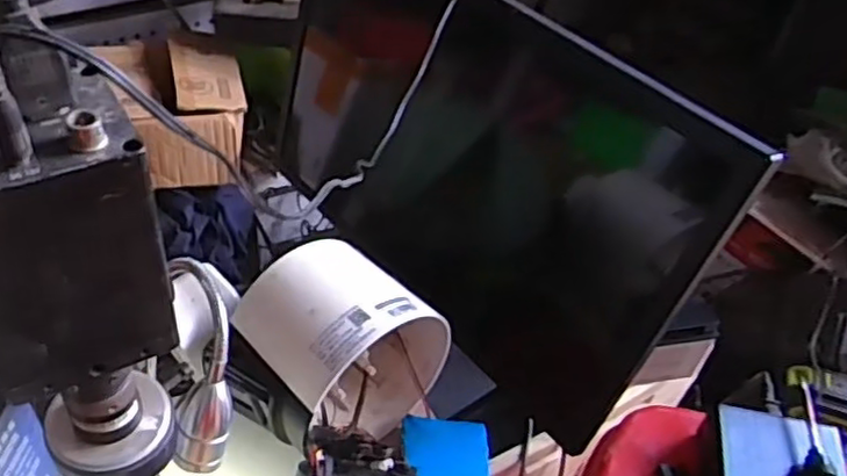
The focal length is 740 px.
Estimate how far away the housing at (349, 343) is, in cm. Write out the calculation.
Endpoints: (258, 276), (423, 404)
Physical size ≈ 15.9 cm
Size in the image = √((423 − 258)² + (404 − 276)²) = 209 px
Distance = focal length × physical size ÷ size in the image = 740 × 15.9 ÷ 209 = 56.3 cm
